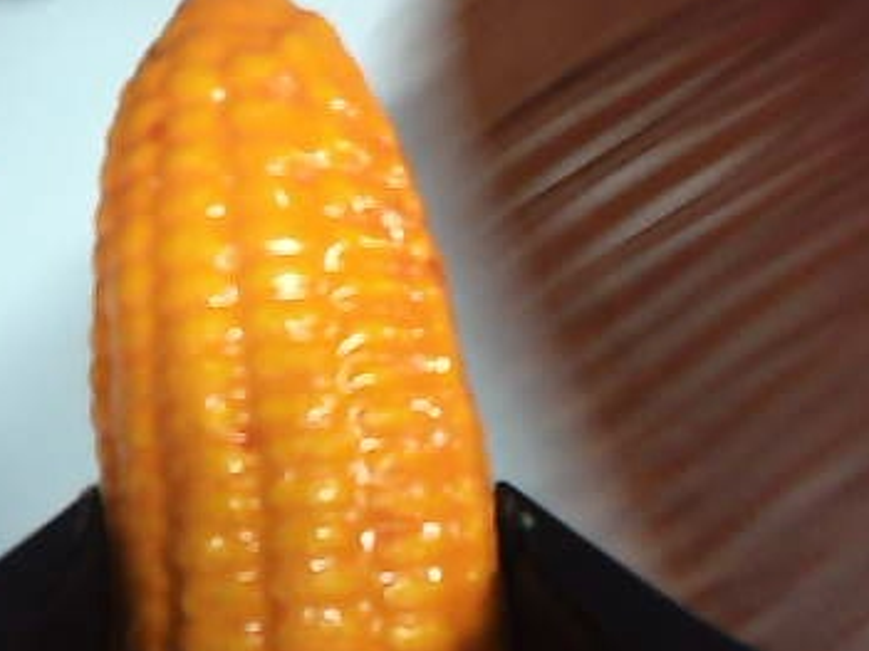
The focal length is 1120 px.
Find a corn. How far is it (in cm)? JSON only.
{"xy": [290, 493], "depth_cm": 10.6}
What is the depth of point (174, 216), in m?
0.11
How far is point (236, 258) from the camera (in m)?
0.11
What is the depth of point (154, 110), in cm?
12.0
